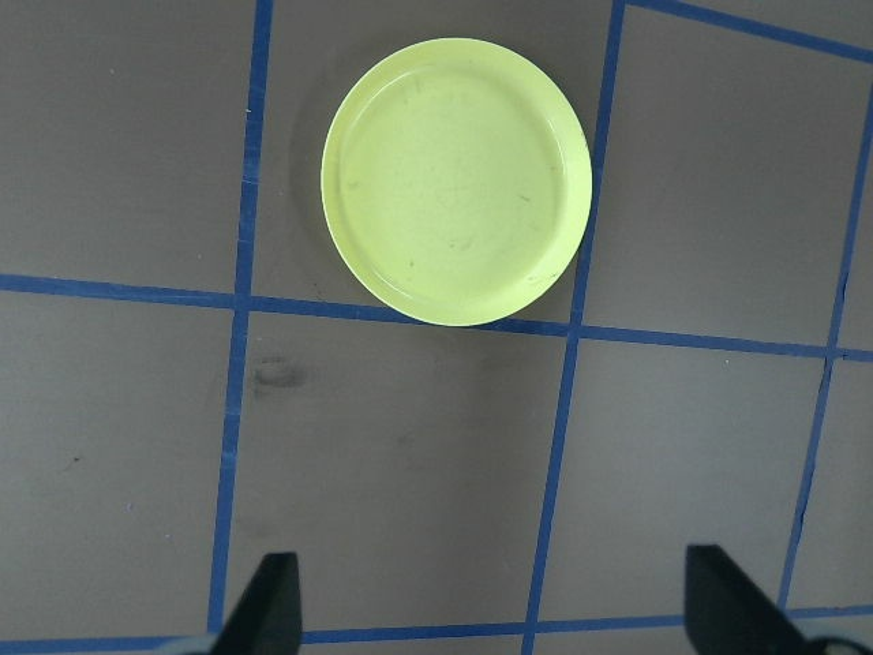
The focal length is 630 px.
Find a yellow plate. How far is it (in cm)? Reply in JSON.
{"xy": [456, 164], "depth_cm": 42.7}
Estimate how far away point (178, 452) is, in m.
0.415
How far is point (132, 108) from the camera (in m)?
0.378
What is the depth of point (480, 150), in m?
0.429
